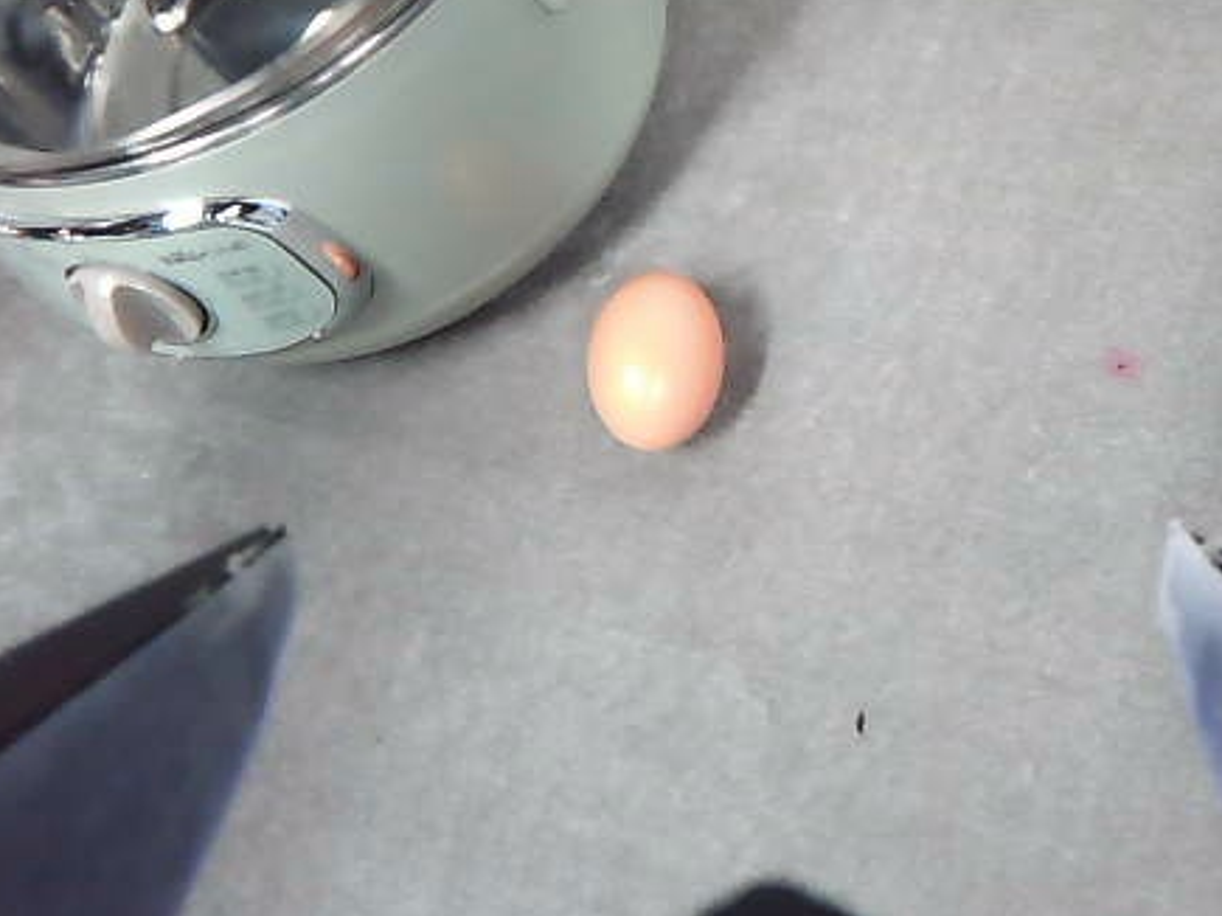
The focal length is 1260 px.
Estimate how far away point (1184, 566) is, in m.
0.14
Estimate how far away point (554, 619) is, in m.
0.39
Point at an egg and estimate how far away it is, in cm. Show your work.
Location: (658, 332)
Edges: (655, 273), (655, 448)
Size in the image = 448 − 273 = 175 px
Real size ≈ 5.5 cm
Distance = focal length × real size ÷ size in the image = 1260 × 5.5 ÷ 175 = 39.6 cm
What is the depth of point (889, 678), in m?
0.36
